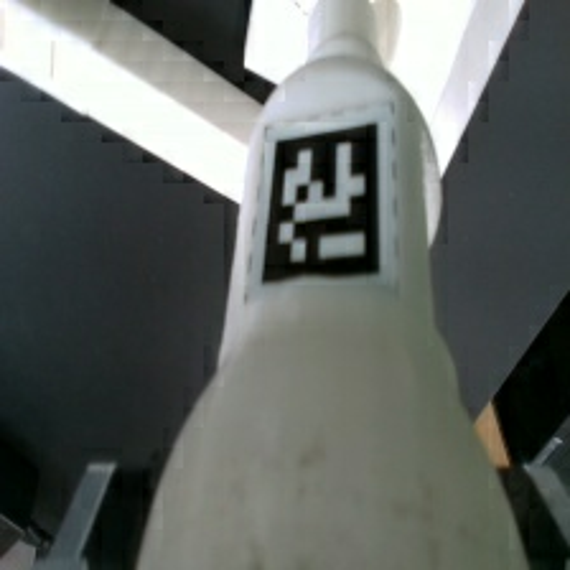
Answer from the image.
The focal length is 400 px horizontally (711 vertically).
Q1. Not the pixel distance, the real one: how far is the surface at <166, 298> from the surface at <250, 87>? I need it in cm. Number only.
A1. 10.7

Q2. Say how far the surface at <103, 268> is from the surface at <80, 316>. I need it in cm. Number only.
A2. 3.2

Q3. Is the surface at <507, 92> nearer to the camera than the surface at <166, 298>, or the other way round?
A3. surface at <507, 92>

